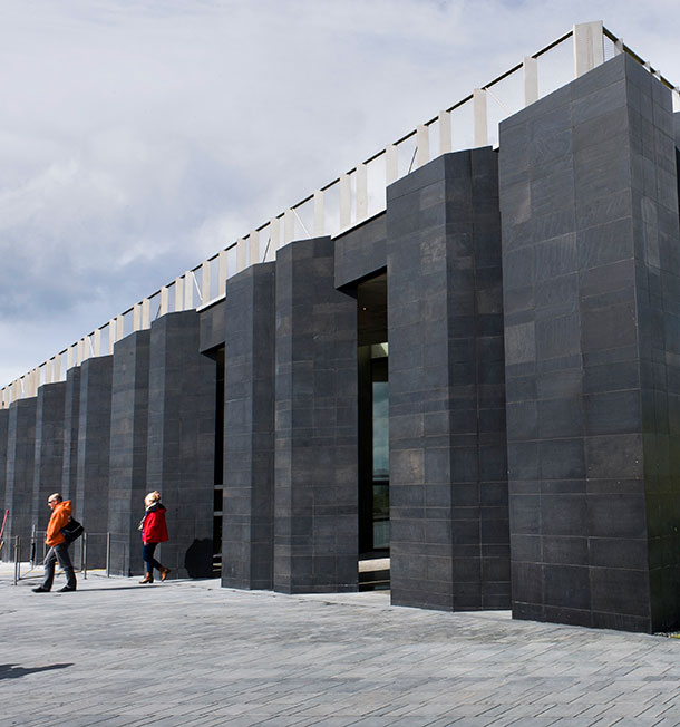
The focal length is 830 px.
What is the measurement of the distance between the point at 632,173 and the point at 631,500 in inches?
177

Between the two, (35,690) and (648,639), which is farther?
(648,639)

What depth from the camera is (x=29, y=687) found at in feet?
27.7

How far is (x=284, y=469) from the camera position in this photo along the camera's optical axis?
692 inches

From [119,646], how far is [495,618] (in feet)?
18.2

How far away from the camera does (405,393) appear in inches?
585

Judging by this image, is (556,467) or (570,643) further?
(556,467)

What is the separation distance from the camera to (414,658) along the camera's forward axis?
31.3 ft

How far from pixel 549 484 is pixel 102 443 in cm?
2076

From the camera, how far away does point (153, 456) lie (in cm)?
2341

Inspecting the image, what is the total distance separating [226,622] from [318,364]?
6388 mm

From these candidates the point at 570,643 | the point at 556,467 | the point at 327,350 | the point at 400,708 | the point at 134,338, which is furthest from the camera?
the point at 134,338

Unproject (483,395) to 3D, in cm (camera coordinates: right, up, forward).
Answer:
(241, -53, 1398)

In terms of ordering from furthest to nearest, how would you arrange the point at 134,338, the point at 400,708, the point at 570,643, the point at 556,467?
the point at 134,338 → the point at 556,467 → the point at 570,643 → the point at 400,708

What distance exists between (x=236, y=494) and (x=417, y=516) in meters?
5.89

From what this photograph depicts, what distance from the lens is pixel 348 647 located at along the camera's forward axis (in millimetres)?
10359

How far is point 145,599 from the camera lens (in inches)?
660

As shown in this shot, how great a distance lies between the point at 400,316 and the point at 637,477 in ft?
17.9

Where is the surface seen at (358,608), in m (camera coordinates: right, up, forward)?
(0.32, -4.21, 14.32)

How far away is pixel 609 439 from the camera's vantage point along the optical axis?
11.5m

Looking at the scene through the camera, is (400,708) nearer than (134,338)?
Yes

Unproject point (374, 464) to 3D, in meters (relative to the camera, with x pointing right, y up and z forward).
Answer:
(1.28, -3.79, 31.25)

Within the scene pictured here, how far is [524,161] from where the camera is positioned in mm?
13219
